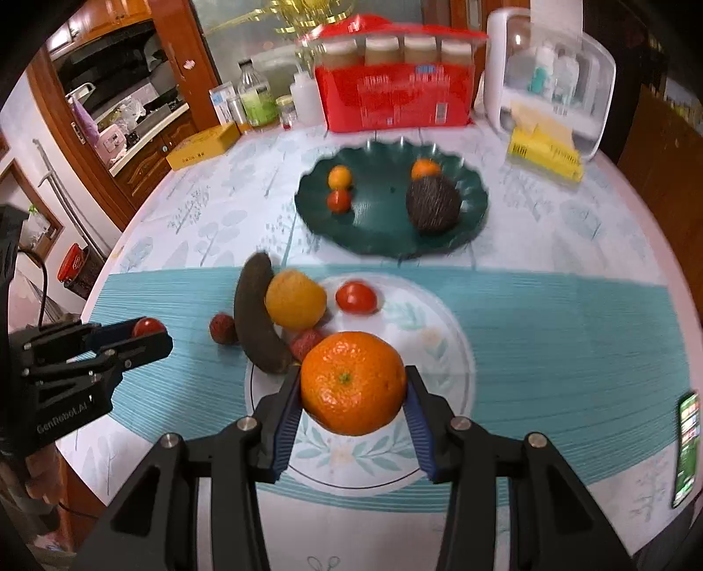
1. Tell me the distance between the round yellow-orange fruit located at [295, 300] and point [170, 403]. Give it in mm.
186 mm
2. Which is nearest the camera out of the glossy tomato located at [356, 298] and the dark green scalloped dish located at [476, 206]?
The glossy tomato
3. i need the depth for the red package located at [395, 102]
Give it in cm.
37.7 cm
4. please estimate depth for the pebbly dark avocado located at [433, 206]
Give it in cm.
24.5 cm
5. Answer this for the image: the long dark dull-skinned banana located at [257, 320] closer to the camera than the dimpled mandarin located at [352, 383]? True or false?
False
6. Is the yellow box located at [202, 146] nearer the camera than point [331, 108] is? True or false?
False
